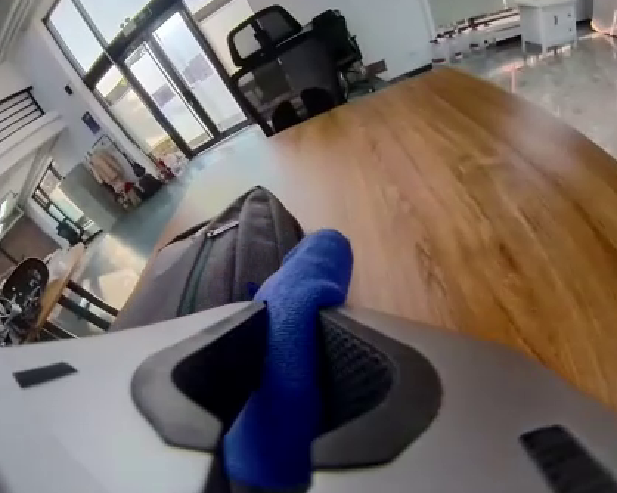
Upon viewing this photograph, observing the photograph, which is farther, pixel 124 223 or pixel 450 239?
pixel 124 223

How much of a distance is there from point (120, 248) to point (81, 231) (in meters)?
2.639

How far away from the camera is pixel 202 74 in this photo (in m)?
2.803

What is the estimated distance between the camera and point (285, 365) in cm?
10.0

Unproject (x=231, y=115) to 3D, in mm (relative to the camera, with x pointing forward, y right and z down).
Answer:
(3481, -1423, -2375)

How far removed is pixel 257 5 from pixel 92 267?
16.621 feet

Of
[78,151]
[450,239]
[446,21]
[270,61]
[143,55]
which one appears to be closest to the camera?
[450,239]

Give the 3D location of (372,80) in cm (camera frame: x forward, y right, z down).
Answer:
(253.5, 96.9, -225.8)

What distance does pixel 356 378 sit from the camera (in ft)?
0.278

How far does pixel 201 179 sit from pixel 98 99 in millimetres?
4945

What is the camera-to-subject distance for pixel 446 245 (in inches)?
10.16

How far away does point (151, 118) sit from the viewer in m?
3.250

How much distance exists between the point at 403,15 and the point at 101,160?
6.212 meters

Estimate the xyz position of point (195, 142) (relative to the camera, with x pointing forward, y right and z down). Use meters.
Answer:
(3.806, -2.282, -2.031)

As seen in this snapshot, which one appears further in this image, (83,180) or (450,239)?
(83,180)

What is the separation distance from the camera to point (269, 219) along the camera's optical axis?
270 millimetres

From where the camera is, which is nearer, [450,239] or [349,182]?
[450,239]

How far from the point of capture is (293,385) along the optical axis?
0.098m

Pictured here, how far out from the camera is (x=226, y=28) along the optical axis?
2.275m

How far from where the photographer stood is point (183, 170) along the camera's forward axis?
3837 mm

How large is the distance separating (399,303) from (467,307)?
72 millimetres

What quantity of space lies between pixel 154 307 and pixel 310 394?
15.1cm

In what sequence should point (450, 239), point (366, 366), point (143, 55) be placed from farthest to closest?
point (143, 55) > point (450, 239) > point (366, 366)
